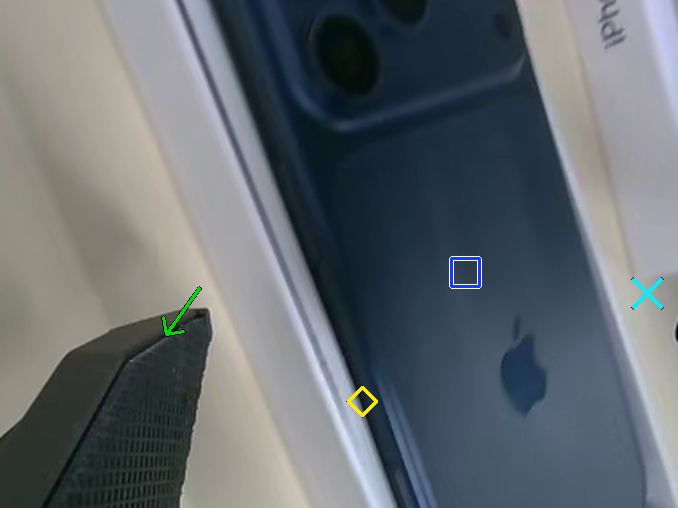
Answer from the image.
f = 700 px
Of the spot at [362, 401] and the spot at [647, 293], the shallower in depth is the spot at [362, 401].
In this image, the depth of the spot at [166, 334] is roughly 3.5 inches.
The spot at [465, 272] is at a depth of 4.9 inches.
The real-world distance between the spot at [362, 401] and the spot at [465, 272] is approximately 1.3 inches.
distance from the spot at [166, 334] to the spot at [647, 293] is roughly 7.1 inches
